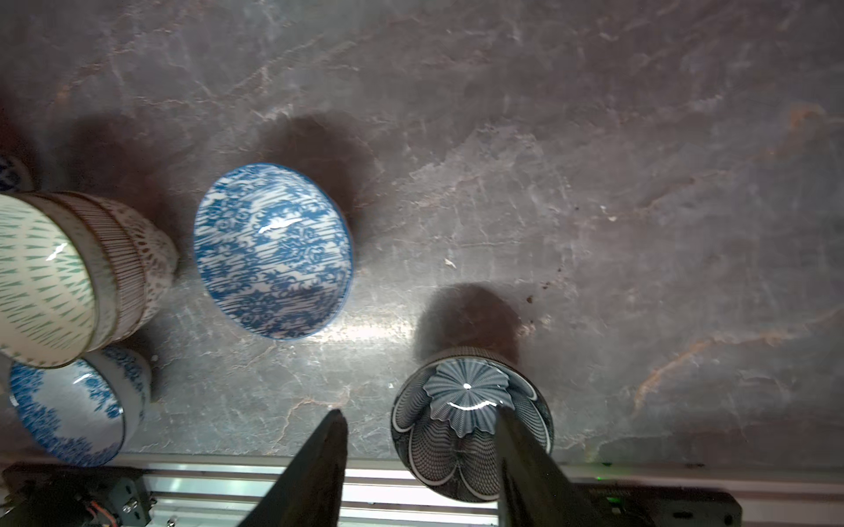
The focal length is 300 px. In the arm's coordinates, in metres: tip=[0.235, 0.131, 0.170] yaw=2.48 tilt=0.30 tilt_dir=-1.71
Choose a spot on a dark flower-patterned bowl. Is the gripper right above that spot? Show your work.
Dark flower-patterned bowl: at (443, 414)
Spot straight below the gripper: (448, 282)
Gap right in the picture ≈ 0.000 m
Gap up in the picture ≈ -0.109 m
Picture right, in the arm's axes = (cos(yaw), sin(yaw)) = (cos(2.48), sin(2.48)) = (-0.789, 0.614)
Picture up, in the arm's axes = (-sin(yaw), cos(yaw)) = (-0.614, -0.789)
Move = gap right × picture right + gap up × picture up = 0.000 × (-0.789, 0.614) + (-0.109) × (-0.614, -0.789) = (0.067, 0.086) m
New position = tip + move = (0.235, 0.131) + (0.067, 0.086) = (0.302, 0.217) m
Length of the move = √(0.067² + 0.086²) = 0.109 m
Lined up (within 0.02 m)? 0.109 ≥ 0.02, so no
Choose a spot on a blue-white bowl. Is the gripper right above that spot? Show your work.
Blue-white bowl: at (271, 231)
Spot straight below the gripper: (448, 282)
Gap right in the picture ≈ -0.148 m
Gap up in the picture ≈ 0.038 m
Picture right, in the arm's axes = (cos(yaw), sin(yaw)) = (cos(2.48), sin(2.48)) = (-0.789, 0.614)
Picture up, in the arm's axes = (-sin(yaw), cos(yaw)) = (-0.614, -0.789)
Move = gap right × picture right + gap up × picture up = -0.148 × (-0.789, 0.614) + 0.038 × (-0.614, -0.789) = (0.093, -0.121) m
New position = tip + move = (0.235, 0.131) + (0.093, -0.121) = (0.328, 0.010) m
Length of the move = √(0.093² + (-0.121)²) = 0.153 m
Lined up (within 0.02 m)? 0.153 ≥ 0.02, so no
